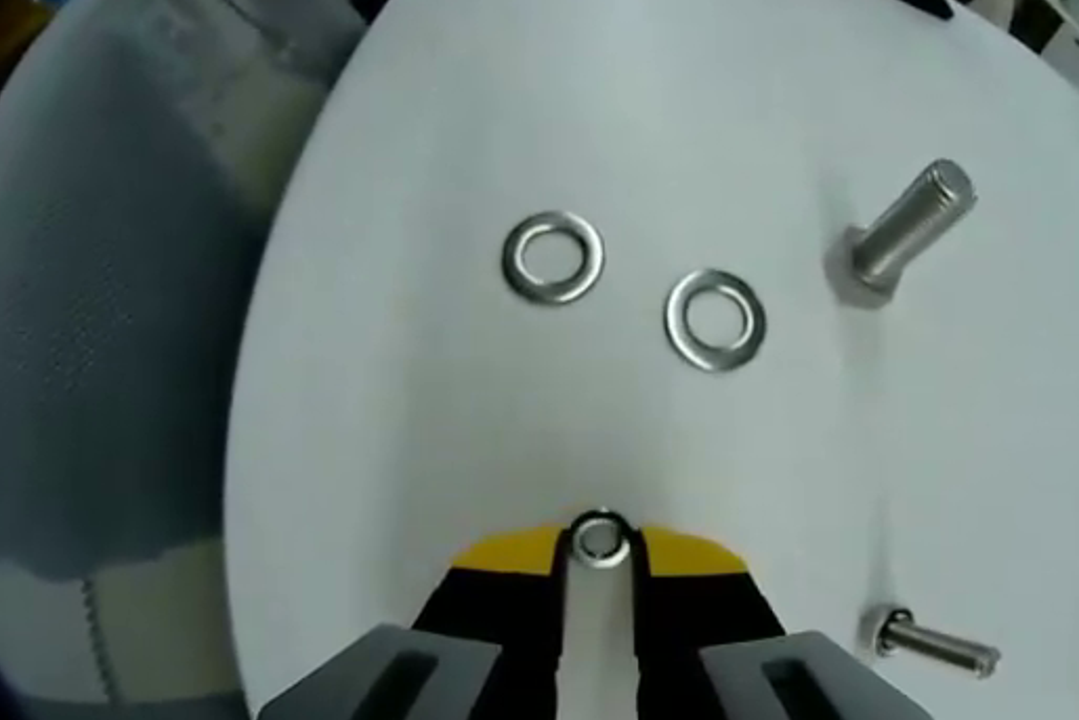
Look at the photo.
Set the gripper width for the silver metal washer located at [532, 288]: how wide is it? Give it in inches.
1.4

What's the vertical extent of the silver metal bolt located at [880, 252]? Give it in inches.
2.6

